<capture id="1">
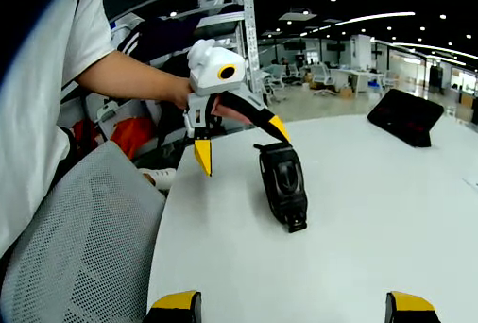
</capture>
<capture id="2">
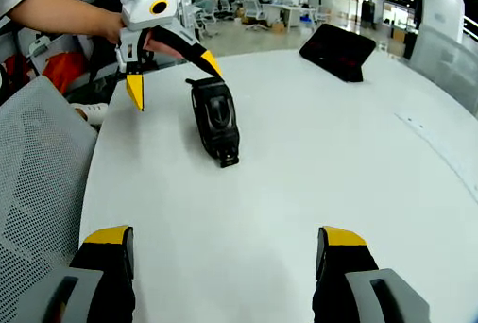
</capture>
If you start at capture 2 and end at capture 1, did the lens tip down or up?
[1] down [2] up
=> [2]
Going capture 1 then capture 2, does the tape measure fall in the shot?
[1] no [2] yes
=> [1]
